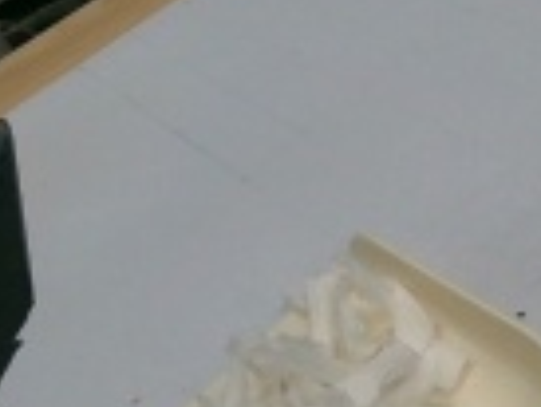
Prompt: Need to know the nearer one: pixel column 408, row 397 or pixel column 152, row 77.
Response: Pixel column 408, row 397, I think.

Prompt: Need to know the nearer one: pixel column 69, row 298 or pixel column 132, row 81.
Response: Pixel column 69, row 298, I think.

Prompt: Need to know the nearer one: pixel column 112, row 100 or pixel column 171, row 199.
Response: Pixel column 171, row 199, I think.

